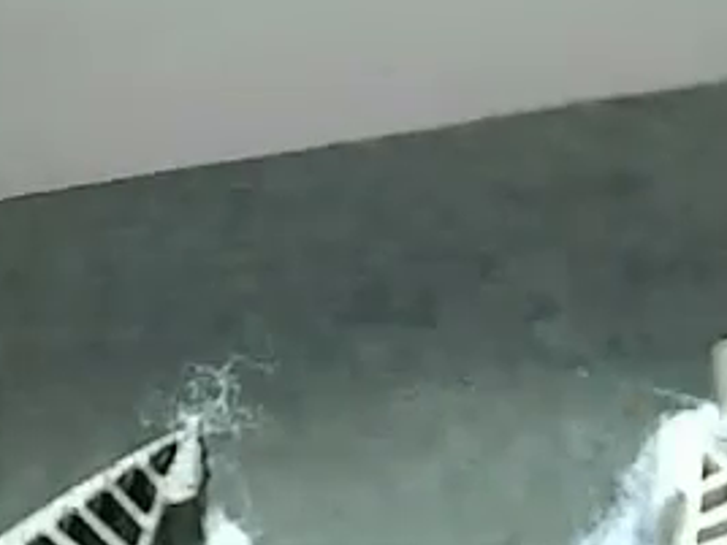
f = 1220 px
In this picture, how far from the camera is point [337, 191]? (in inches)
~15.7 in
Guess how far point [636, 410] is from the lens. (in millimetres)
~352 mm
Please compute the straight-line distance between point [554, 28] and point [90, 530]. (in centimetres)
~29.9 cm
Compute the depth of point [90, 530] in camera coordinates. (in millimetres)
~111 mm
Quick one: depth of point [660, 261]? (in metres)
~0.376 m
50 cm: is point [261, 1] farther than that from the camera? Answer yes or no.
no
